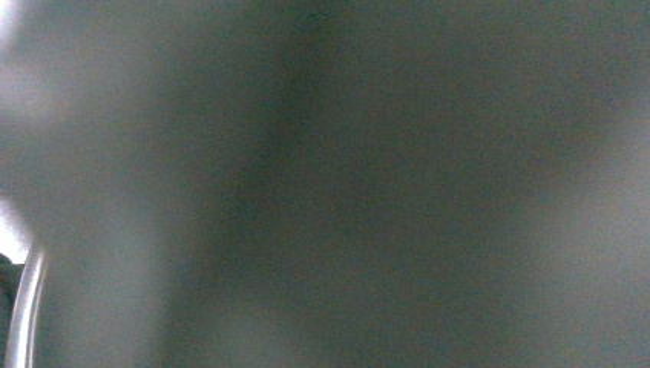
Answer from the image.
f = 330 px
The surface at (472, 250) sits 0.136 m from the camera.
